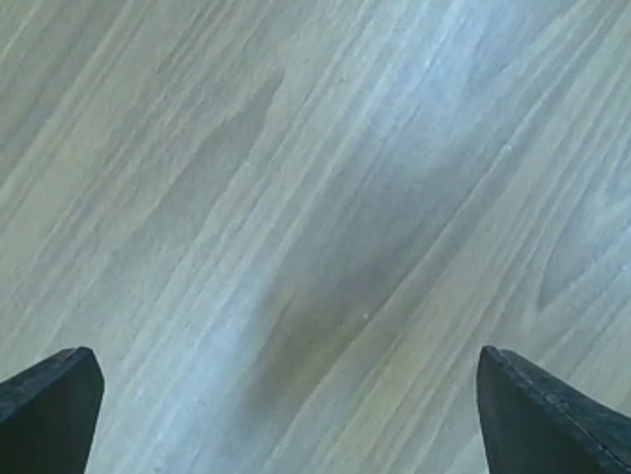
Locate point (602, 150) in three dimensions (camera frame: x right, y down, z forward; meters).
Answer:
(0.106, -0.032, 0.271)

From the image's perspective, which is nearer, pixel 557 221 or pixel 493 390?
pixel 493 390

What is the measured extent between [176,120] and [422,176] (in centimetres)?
9.6

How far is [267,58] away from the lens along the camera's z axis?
0.923 ft

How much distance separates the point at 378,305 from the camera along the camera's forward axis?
0.895 feet

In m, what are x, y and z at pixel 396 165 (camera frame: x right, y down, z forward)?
(0.030, -0.027, 0.276)

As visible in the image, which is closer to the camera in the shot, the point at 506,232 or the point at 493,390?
the point at 493,390

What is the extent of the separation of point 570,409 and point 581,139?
18.9 cm

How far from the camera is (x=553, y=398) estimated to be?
0.11m

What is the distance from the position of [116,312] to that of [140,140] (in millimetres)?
67

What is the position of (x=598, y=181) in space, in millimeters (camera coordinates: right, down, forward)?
(104, -20, 270)

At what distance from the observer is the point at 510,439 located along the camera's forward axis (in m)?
0.12

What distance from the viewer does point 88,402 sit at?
14.4 cm

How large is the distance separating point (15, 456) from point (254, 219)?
17.6 cm

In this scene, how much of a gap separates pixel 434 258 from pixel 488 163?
0.04 meters

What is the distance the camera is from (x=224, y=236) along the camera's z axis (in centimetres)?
27.8

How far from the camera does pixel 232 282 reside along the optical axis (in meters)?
0.28

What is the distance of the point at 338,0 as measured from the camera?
0.28 meters

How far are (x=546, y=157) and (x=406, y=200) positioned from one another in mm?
54

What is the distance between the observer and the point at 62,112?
28.6cm
